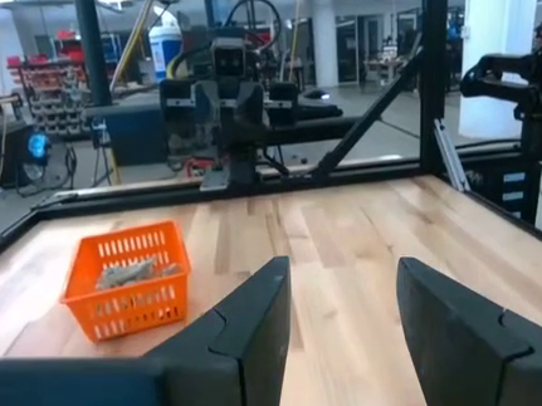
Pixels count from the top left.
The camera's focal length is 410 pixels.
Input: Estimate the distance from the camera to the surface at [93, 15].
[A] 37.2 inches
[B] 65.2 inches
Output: [A] 37.2 inches
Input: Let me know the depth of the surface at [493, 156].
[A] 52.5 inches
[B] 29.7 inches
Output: [B] 29.7 inches
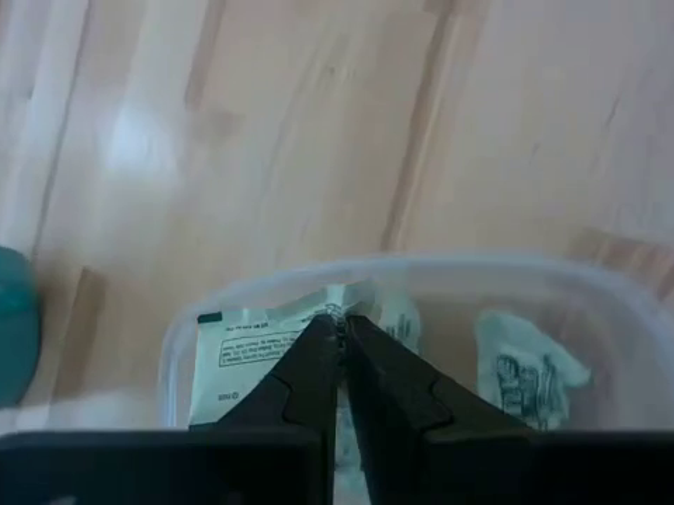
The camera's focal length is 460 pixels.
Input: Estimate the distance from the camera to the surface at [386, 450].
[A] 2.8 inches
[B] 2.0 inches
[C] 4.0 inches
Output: [A] 2.8 inches
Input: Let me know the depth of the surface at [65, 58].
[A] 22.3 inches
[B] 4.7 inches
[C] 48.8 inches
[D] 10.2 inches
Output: [D] 10.2 inches
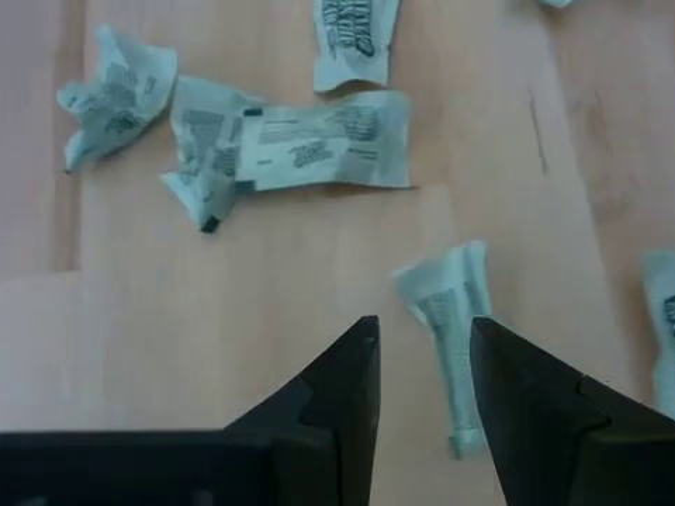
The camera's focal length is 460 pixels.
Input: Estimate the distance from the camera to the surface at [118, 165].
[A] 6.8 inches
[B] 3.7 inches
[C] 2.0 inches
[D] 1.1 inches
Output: [A] 6.8 inches
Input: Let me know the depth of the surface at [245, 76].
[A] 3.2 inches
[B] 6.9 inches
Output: [B] 6.9 inches
